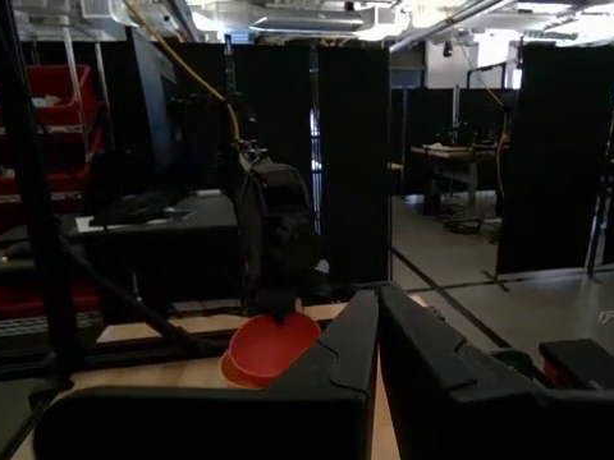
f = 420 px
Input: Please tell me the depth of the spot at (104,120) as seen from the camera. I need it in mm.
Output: Roughly 2327 mm.
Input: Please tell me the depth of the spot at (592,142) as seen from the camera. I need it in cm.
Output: Somewhere near 284.4 cm.
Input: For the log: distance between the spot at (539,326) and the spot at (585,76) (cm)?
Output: 178.0 cm or so.
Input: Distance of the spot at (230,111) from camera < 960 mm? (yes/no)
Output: no
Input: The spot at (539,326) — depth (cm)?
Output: About 238.1 cm.
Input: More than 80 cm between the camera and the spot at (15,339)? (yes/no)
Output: yes
